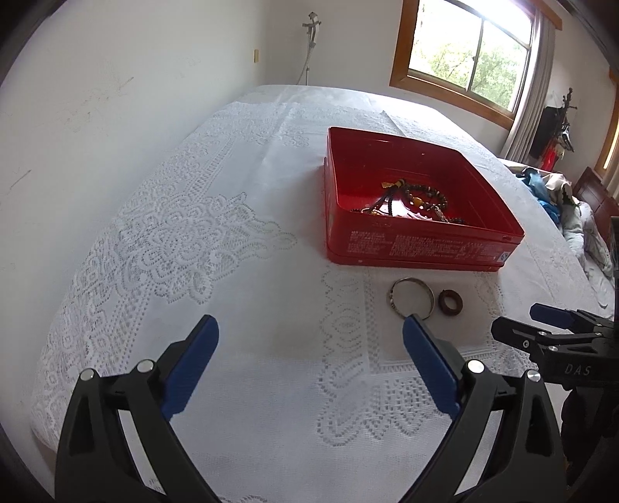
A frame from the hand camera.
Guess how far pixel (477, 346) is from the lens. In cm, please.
Relative to the camera, pixel (477, 346) sits at a depth of 18.4 cm.
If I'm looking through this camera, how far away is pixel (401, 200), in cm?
Pixel (401, 200) lies at roughly 33.5 cm from the camera.
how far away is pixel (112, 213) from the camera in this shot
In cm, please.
From the lens, pixel (112, 213) is about 31.6 cm away.
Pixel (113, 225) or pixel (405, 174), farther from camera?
Of pixel (113, 225) and pixel (405, 174), the more distant from the viewpoint is pixel (405, 174).
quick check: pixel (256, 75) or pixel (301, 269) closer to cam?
Comparing pixel (256, 75) and pixel (301, 269), the smaller distance from the camera belongs to pixel (301, 269).
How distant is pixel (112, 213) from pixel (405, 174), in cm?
The 3D distance between pixel (405, 174) and pixel (112, 213) comes to 54.3 cm.
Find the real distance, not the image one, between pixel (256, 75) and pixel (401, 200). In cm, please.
Taking depth into account, pixel (256, 75) and pixel (401, 200) are 133.8 cm apart.
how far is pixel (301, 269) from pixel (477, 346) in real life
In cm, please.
distance from pixel (477, 346) to pixel (301, 269) is roughly 20.3 cm
